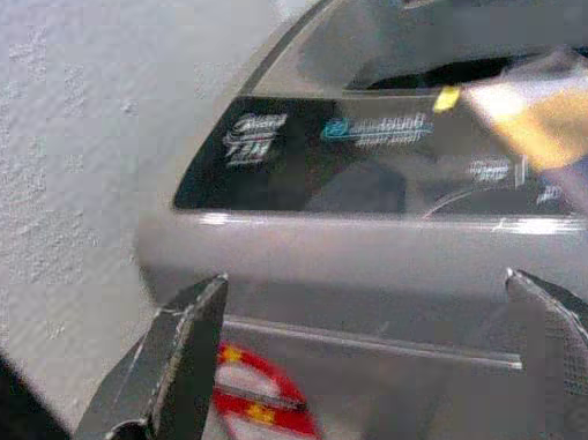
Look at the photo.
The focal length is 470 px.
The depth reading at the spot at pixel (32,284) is 14.2 inches.
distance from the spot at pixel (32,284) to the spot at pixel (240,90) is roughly 8.5 inches
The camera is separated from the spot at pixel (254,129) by 11.3 inches.
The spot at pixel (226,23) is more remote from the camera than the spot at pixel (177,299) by 20.7 inches.
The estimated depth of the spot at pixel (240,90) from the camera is 13.3 inches.
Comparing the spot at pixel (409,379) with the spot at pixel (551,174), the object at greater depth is the spot at pixel (409,379).
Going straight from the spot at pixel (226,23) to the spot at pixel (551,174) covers 21.2 inches.
